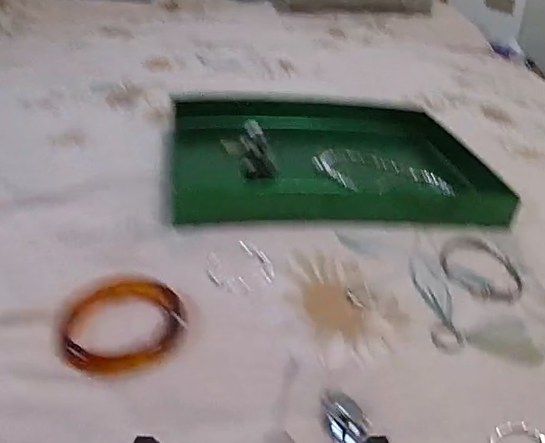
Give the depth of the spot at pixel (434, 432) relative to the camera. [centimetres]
Somewhere near 21.7 cm.

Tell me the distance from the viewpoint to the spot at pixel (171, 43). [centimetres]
I'd say 93.7 cm.

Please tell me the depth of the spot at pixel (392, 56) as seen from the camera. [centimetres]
About 101.2 cm from the camera.

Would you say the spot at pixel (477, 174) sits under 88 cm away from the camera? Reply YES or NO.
YES.

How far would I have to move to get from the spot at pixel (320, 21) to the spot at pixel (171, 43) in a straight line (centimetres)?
Roughly 53.3 cm.

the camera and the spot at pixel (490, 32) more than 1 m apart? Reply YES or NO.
YES.

